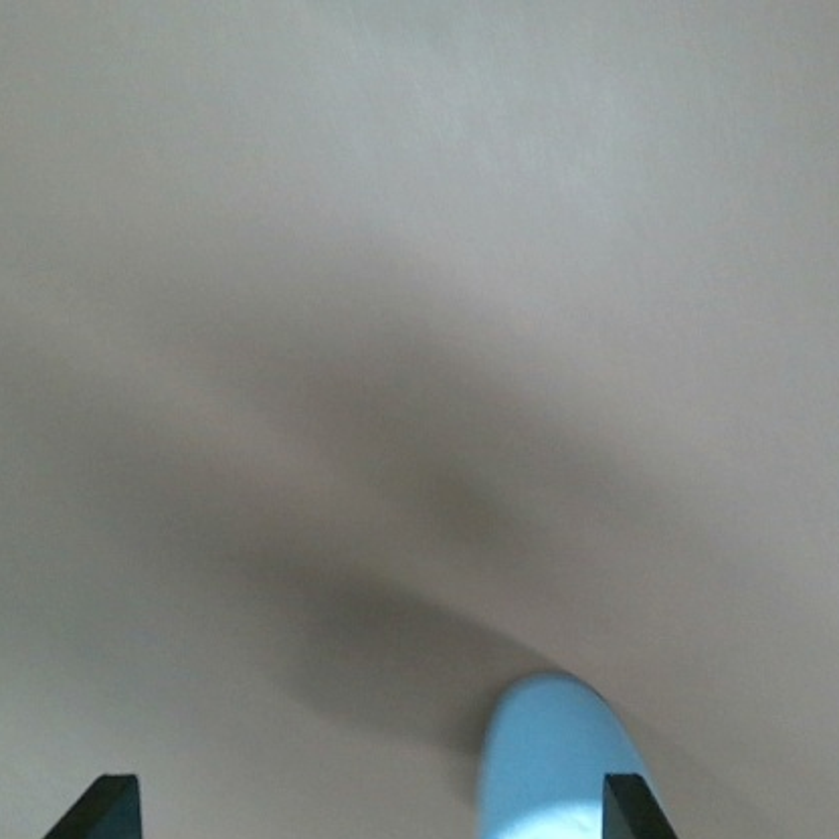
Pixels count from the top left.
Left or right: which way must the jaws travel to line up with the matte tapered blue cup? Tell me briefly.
Relative to the end effector, the matte tapered blue cup falls on the right.

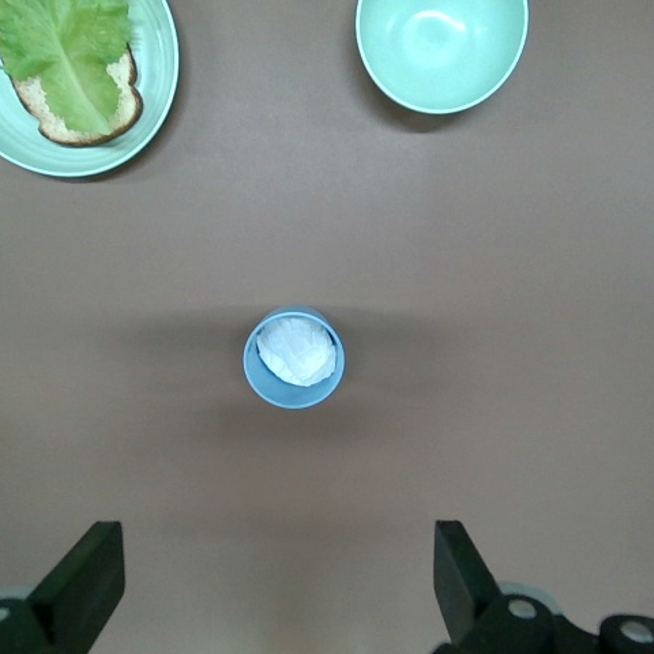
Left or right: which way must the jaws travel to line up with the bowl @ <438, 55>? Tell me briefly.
Relative to the end effector, the bowl @ <438, 55> falls on the right.

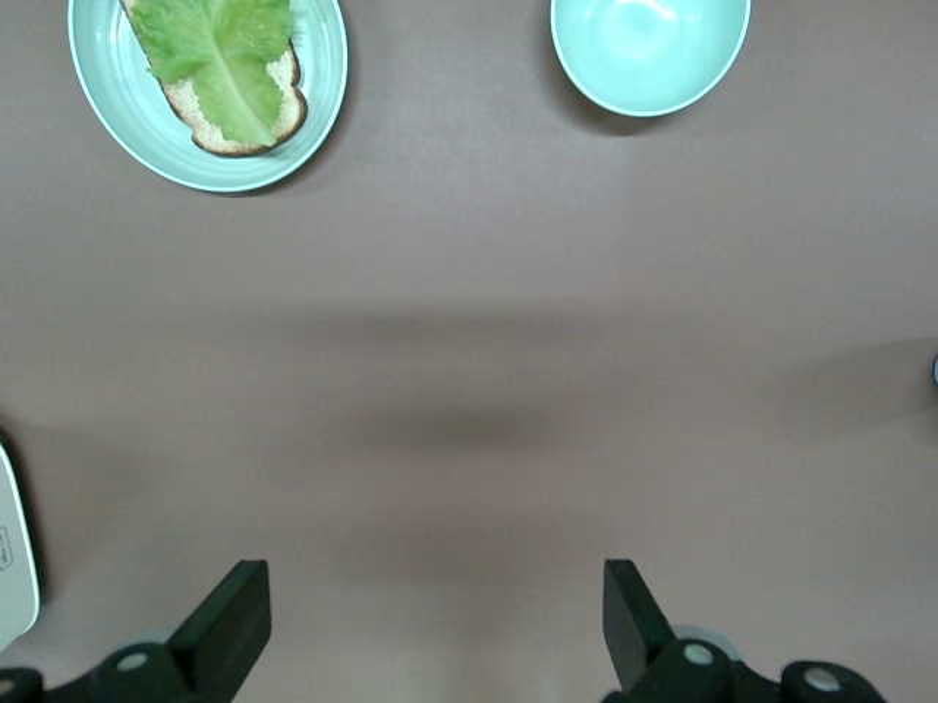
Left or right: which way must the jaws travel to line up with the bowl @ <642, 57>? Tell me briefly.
Relative to the end effector, the bowl @ <642, 57> falls on the right.

